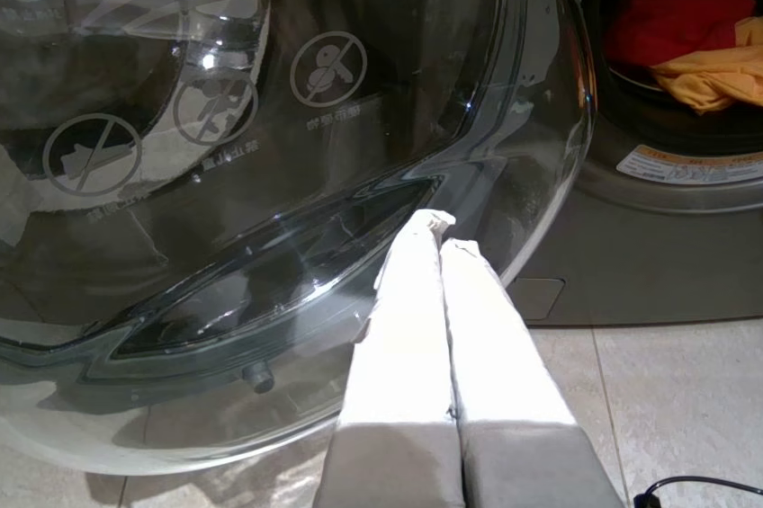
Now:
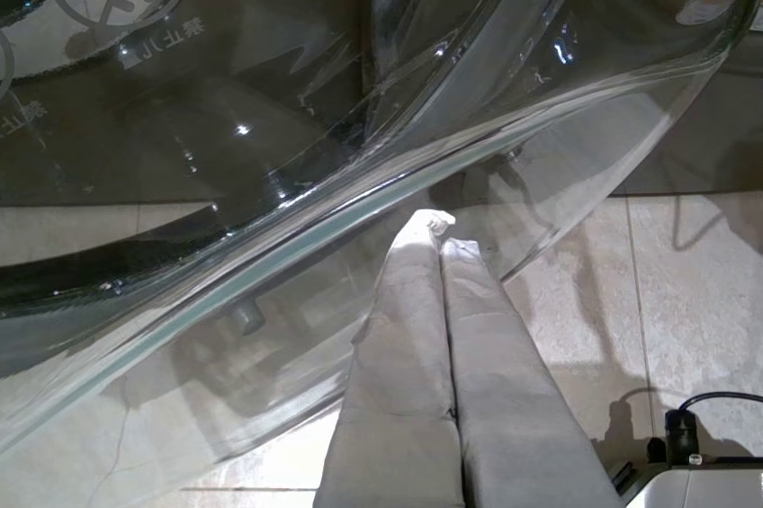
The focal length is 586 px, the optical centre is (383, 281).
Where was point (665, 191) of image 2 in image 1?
[624, 323]
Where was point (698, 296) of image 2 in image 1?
[665, 415]
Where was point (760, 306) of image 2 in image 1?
[723, 424]
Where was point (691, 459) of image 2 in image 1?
out of view
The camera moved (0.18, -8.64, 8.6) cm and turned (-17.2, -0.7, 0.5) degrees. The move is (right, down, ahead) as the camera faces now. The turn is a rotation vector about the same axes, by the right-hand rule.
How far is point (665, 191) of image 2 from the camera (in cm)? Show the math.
Match in image 1: (624, 323)
Lens distortion: small
With the camera's turn undone = (624, 323) rotated by (17.2, 0.7, -0.5) degrees = (638, 142)
Parallax in y = 142 − 191 = -49 px
Pixels from centre = 142 − 281 = -139 px
Depth = (focal length × move down − pixels from centre × move ahead) ÷ parallax = (586 × (-8.64) − (-139) × 8.6) ÷ (-49) = (-5063.04 − (-1195.4)) ÷ (-49) = -3867.64 ÷ (-49) = 78.9 cm
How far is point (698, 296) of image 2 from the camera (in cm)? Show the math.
Match in image 1: (665, 415)
Lens distortion: small
With the camera's turn undone = (665, 415) rotated by (17.2, 0.7, -0.5) degrees = (668, 235)
Parallax in y = 235 − 296 = -61 px
Pixels from centre = 235 − 281 = -46 px
Depth = (focal length × move down − pixels from centre × move ahead) ÷ parallax = (586 × (-8.64) − (-46) × 8.6) ÷ (-61) = (-5063.04 − (-395.6)) ÷ (-61) = -4667.44 ÷ (-61) = 76.5 cm
